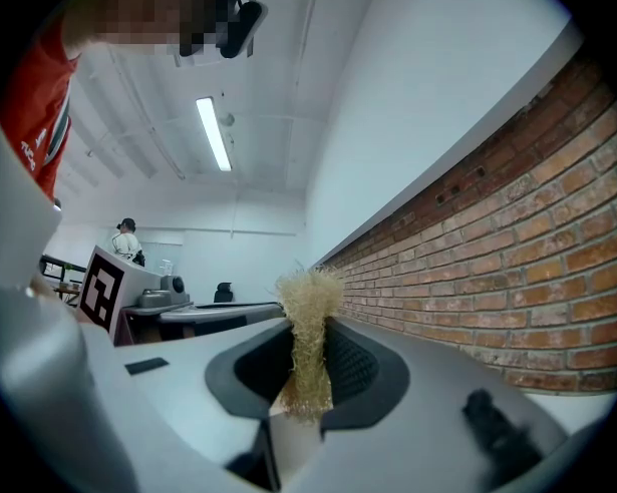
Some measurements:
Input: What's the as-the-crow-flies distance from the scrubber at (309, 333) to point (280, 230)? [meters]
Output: about 2.935 m
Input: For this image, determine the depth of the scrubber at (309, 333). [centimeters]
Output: about 9.3 cm
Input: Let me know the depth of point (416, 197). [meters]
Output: about 0.621 m
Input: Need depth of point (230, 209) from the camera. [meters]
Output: about 2.875 m
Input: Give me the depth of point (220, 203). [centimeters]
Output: about 287.1 cm
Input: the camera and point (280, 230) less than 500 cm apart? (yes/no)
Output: yes
